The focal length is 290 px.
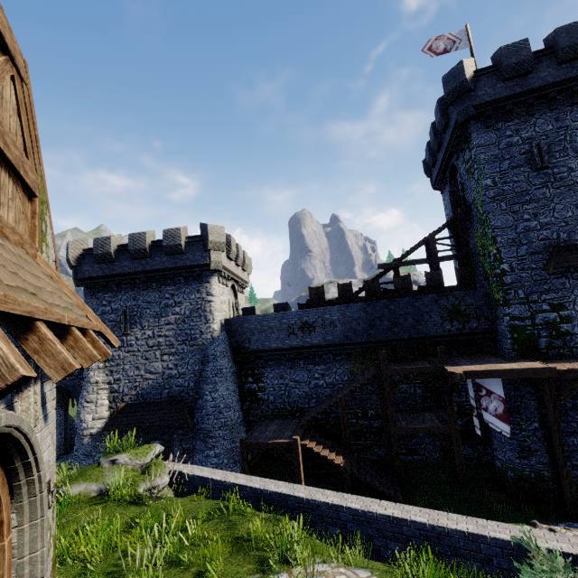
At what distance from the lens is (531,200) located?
15.8 meters

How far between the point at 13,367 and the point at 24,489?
3822 millimetres

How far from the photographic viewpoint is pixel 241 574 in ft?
17.8

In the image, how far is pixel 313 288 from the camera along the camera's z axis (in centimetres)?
2145

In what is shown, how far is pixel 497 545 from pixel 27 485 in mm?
8232

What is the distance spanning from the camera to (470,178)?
59.5 feet

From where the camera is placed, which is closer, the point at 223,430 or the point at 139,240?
the point at 223,430

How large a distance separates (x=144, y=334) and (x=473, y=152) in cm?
2426

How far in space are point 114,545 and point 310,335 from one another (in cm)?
1490

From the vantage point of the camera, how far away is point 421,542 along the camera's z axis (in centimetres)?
638

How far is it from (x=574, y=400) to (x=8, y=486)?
20.5 m

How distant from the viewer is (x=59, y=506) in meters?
8.09

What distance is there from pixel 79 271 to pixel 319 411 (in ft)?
63.1

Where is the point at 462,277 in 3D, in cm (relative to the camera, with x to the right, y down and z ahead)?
(1152, -75, 1916)

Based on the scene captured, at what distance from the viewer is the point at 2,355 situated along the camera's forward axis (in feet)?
4.98

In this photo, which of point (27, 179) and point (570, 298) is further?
point (570, 298)

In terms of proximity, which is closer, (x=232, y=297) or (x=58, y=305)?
(x=58, y=305)

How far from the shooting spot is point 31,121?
480 centimetres

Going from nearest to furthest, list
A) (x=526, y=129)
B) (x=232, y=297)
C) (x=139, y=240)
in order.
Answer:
(x=526, y=129)
(x=139, y=240)
(x=232, y=297)

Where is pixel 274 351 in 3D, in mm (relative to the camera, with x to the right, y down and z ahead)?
(-1073, 4520, 20812)

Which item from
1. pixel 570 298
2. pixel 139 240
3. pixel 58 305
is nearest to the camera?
pixel 58 305

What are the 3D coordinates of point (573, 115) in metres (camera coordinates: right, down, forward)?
(15.23, -9.32, 15.49)

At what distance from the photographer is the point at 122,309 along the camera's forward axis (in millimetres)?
20688
